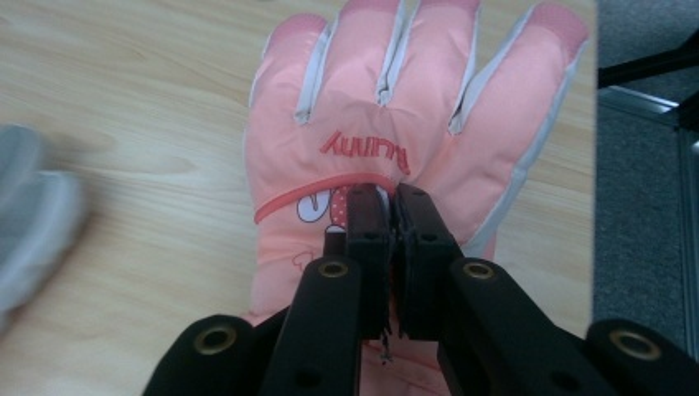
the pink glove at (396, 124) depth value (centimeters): 12.8
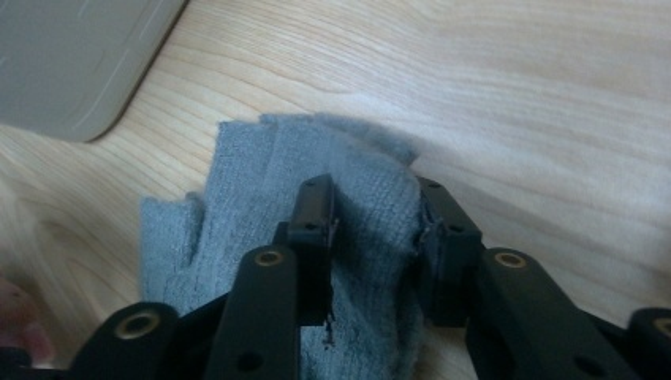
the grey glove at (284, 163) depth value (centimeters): 11.4
